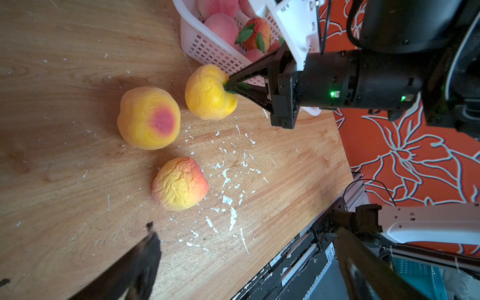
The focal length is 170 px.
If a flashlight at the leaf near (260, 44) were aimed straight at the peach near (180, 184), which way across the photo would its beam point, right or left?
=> Left
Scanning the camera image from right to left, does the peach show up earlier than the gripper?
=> No
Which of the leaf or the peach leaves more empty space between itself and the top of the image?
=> The peach
